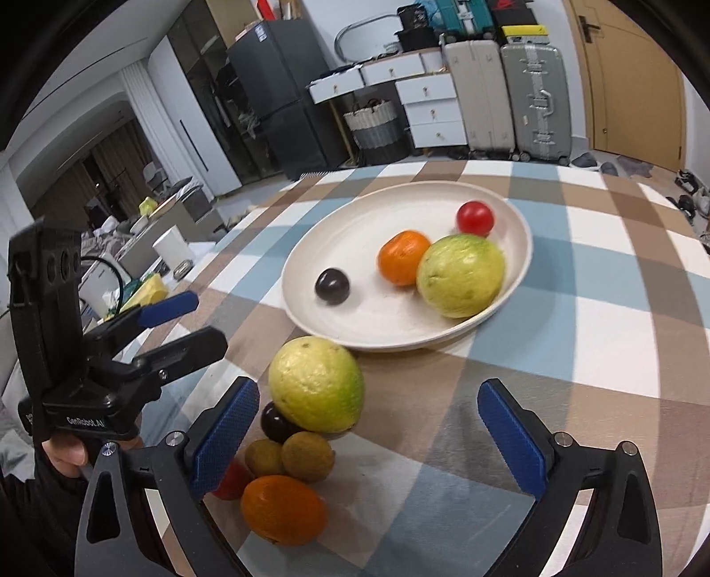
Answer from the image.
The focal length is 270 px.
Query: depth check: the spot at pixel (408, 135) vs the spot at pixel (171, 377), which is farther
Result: The spot at pixel (408, 135).
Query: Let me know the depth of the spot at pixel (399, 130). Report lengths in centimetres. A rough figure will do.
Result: About 153 cm.
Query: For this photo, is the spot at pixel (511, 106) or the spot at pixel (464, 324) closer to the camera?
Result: The spot at pixel (464, 324).
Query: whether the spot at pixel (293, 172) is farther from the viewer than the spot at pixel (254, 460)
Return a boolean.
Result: True
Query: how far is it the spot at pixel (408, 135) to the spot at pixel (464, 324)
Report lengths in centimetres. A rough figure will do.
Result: About 186 cm.
